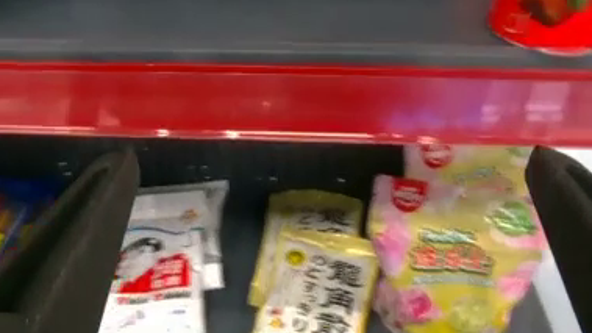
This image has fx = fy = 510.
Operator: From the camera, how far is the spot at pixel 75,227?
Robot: 9.5 centimeters
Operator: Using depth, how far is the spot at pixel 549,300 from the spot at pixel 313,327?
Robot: 84.2 centimeters
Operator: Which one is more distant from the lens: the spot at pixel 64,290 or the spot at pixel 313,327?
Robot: the spot at pixel 313,327
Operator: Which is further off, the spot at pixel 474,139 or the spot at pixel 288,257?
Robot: the spot at pixel 288,257
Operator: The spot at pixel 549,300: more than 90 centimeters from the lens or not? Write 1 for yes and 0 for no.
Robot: 1
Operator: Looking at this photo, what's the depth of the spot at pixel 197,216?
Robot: 68.0 centimeters
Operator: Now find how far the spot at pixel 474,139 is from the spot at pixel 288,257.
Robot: 41.8 centimeters
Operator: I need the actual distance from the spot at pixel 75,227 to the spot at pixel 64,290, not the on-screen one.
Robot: 1.4 centimeters
